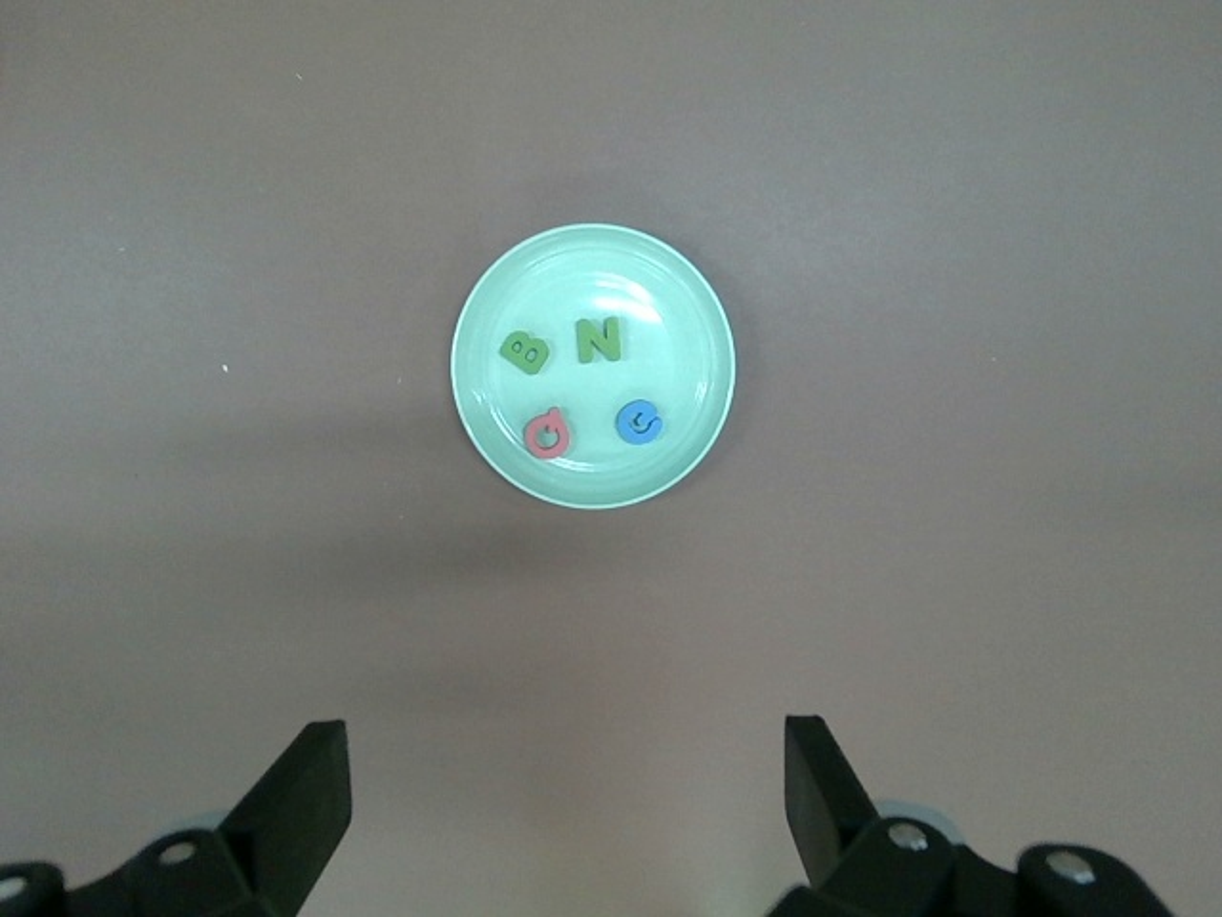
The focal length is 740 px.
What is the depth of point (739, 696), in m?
0.587
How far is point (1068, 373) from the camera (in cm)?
53.2
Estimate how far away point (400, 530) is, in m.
0.566
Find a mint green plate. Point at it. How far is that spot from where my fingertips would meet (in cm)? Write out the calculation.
Where the fingertips would meet: at (566, 730), depth ≈ 16.4 cm
Mint green plate: at (592, 362), depth ≈ 53.5 cm
Forward = object depth − fingertip depth = 53.5 − 16.4 = 37.1 cm
Right of the fingertips ≈ -0.6 cm
Down from the fingertips ≈ -13.2 cm
Straight-line distance = √(forward² + right² + down²) = √(37.1² + (-0.6)² + (-13.2)²) = 39.4 cm
